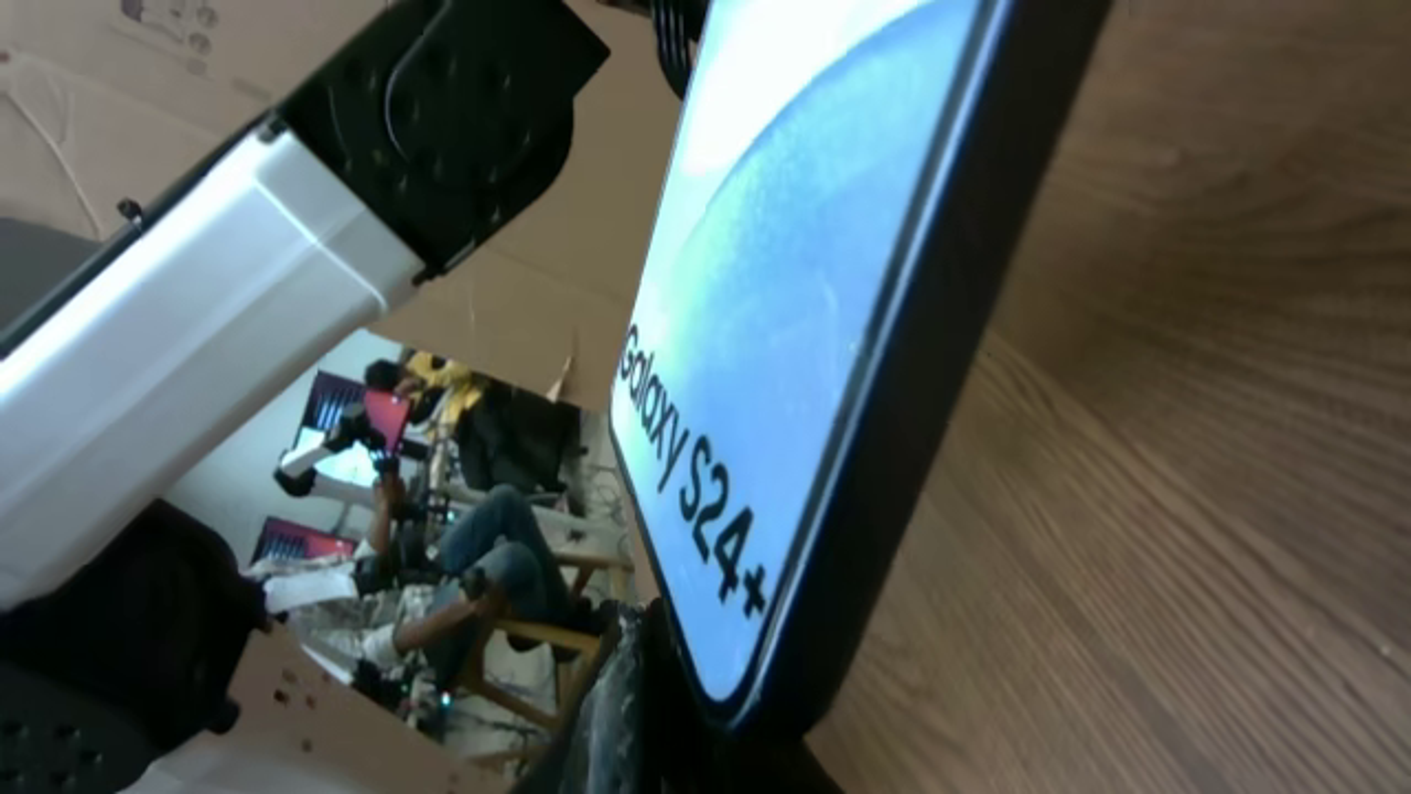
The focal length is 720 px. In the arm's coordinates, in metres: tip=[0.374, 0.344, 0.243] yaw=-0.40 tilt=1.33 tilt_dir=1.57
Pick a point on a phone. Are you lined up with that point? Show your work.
Phone: at (827, 309)
Spot straight below the gripper: below the image
Gap right in the image ≈ 0.055 m
Gap up in the image ≈ 0.005 m
Image right, in the arm's axes = (cos(yaw), sin(yaw)) = (cos(-0.40), sin(-0.40)) = (0.921, -0.389)
Image up, in the arm's axes = (-sin(yaw), cos(yaw)) = (0.389, 0.921)
Move = gap right · image right + gap up · image up = 0.055 · (0.921, -0.389) + 0.005 · (0.389, 0.921) = (0.053, -0.017) m
Goal = tip + move = (0.374, 0.344) + (0.053, -0.017) = (0.427, 0.327) m
Length of the move = √(0.053² + (-0.017)²) = 0.056 m
Lined up (within 0.02 m)? 0.056 ≥ 0.02, so no
